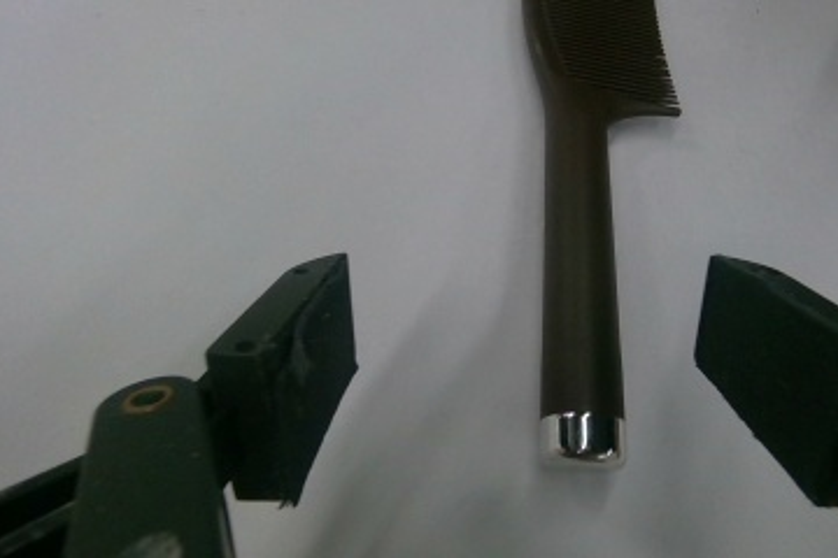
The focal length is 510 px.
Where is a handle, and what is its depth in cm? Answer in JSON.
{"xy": [583, 359], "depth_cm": 11.6}
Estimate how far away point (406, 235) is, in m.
0.147
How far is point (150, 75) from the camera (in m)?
0.166
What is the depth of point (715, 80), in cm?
18.2
